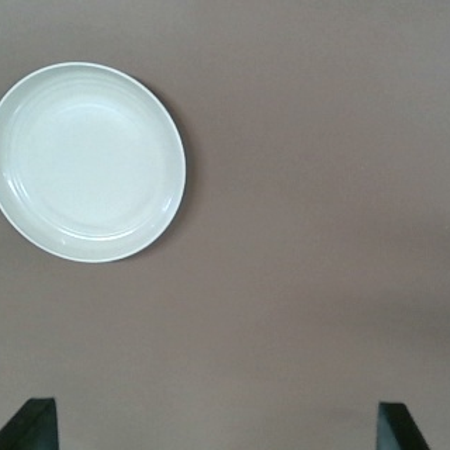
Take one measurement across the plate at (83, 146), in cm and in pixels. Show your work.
Real size ≈ 19.9 cm
Opposite edges: (85, 63), (85, 260)
Size in the image = 260 - 63 = 197 px
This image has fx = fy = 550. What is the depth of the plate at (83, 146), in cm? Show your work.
Depth = focal length · real size / size in the image = 550 · 19.9 / 197 = 55.6 cm
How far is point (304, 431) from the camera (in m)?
0.634
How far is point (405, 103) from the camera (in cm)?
53.2
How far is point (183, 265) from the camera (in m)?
0.582
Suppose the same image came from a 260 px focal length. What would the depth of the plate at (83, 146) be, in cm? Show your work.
Depth = focal length · real size / size in the image = 260 · 19.9 / 197 = 26.3 cm
